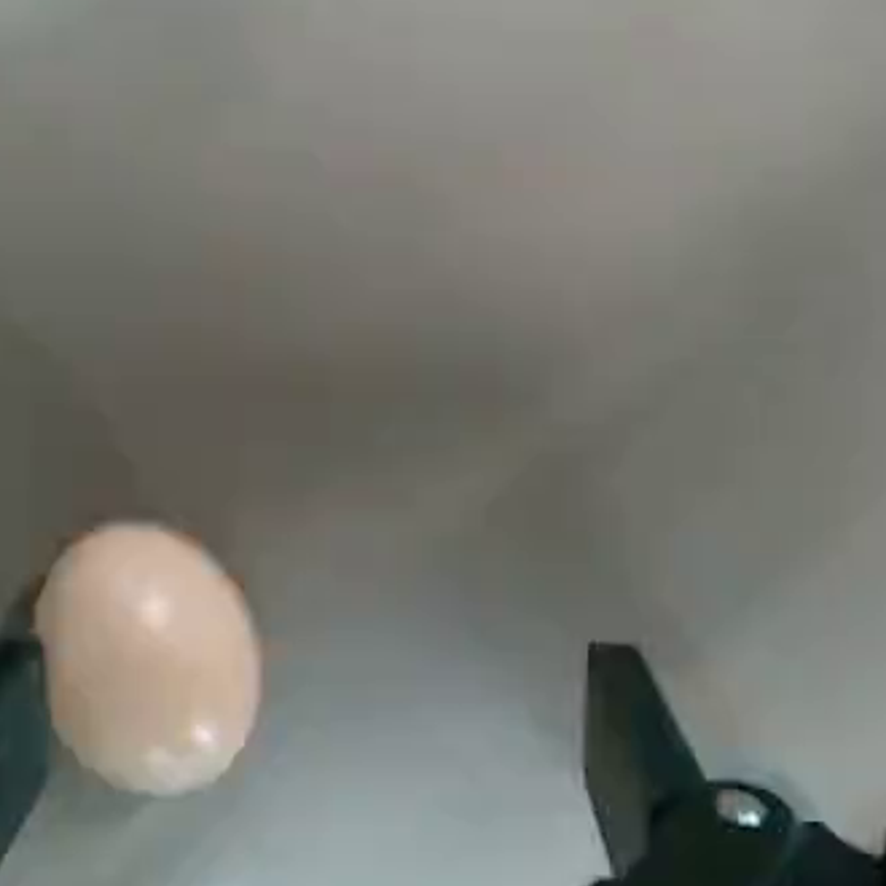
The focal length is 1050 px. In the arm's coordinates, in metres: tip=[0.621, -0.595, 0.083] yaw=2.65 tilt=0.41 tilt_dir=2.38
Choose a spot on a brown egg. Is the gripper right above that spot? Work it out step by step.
Brown egg: pixel (149, 640)
Spot straight below the gripper: (207, 490)
Error right in the picture ≈ -0.022 m
Error up in the picture ≈ -0.005 m
Picture right, in the arm's axes = (cos(yaw), sin(yaw)) = (cos(2.65), sin(2.65)) = (-0.882, 0.472)
Picture up, in the arm's axes = (-sin(yaw), cos(yaw)) = (-0.472, -0.882)
Move = error right × picture right + error up × picture up = -0.022 × (-0.882, 0.472) + (-0.005) × (-0.472, -0.882) = (0.022, -0.006) m
Goal = tip + move = (0.621, -0.595) + (0.022, -0.006) = (0.643, -0.601) m
Length of the move = √(0.022² + (-0.006)²) = 0.023 m
Lined up (within 0.02 m)? 0.023 ≥ 0.02, so no
